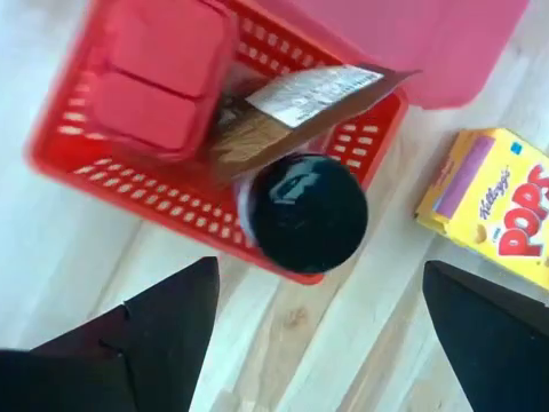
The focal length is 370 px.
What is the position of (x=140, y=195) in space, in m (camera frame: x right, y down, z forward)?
(-0.067, -0.005, 0.189)

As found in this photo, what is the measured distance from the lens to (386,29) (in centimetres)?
23.6

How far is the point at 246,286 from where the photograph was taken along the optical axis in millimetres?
250

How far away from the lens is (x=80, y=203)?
0.228 meters

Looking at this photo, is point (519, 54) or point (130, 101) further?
point (519, 54)

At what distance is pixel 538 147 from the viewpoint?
0.264 meters

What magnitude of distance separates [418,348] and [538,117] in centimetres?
19.2

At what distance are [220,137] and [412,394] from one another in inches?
9.78

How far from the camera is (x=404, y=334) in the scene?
0.272 meters

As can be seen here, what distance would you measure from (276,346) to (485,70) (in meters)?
0.241

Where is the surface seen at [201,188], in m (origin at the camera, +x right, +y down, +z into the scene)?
(-0.044, -0.011, 0.230)

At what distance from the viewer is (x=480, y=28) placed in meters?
0.244

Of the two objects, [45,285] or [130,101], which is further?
[45,285]

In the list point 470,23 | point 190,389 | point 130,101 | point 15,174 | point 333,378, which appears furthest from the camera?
point 333,378

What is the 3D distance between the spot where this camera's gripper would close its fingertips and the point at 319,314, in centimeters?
16.3

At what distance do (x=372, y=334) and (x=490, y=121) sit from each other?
17.5 cm

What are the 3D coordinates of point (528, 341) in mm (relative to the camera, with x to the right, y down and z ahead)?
(46, 25, 65)

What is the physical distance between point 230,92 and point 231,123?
5.9 cm

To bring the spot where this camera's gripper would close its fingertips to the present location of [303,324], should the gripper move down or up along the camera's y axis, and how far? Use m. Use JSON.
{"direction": "down", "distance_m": 0.063}

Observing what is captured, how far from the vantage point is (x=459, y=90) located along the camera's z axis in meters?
0.249

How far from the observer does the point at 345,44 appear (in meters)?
0.234

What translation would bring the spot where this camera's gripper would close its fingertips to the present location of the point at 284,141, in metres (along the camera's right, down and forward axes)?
(-0.011, -0.043, 0.023)

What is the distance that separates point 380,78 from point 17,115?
0.202m

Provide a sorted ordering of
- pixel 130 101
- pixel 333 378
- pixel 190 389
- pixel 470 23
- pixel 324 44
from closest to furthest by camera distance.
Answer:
pixel 190 389 → pixel 130 101 → pixel 324 44 → pixel 470 23 → pixel 333 378

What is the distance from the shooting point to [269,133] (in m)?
0.142

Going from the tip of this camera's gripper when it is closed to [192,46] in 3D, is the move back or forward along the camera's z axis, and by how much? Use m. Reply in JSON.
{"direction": "forward", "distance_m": 0.035}

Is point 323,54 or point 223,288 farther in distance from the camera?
point 223,288
